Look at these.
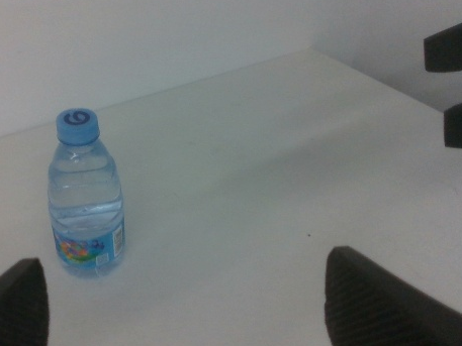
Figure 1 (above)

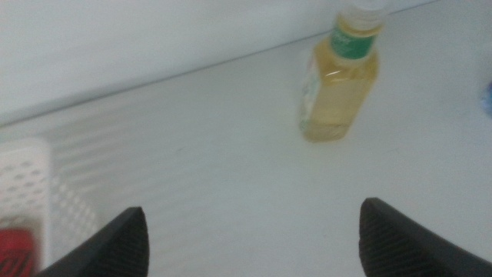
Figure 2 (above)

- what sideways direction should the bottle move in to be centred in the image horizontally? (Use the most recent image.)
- Left
